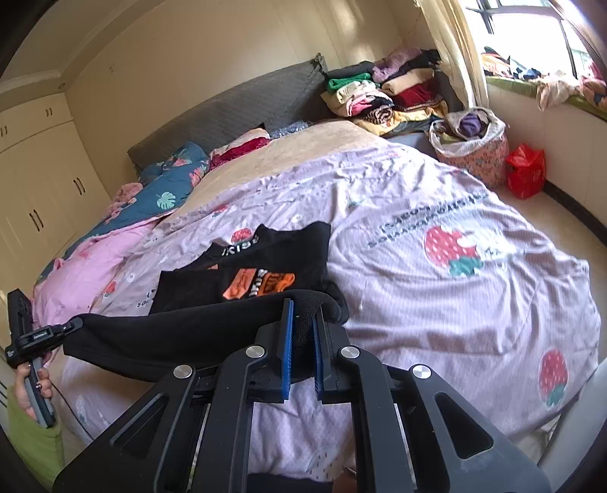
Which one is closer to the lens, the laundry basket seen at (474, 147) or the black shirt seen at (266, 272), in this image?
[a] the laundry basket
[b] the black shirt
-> [b] the black shirt
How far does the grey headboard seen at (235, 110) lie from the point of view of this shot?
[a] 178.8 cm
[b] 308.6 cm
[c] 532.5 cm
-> [a] 178.8 cm
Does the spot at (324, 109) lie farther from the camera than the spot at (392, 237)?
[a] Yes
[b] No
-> [a] Yes
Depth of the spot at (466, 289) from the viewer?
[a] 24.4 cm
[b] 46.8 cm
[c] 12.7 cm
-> [a] 24.4 cm
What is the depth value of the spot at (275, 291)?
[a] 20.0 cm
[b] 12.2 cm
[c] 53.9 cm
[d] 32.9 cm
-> [d] 32.9 cm
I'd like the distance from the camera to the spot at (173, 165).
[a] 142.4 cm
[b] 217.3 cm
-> [a] 142.4 cm
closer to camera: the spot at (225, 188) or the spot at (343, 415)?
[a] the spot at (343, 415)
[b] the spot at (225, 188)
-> [a] the spot at (343, 415)
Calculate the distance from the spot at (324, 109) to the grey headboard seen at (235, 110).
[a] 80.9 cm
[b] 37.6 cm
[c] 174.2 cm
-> [a] 80.9 cm
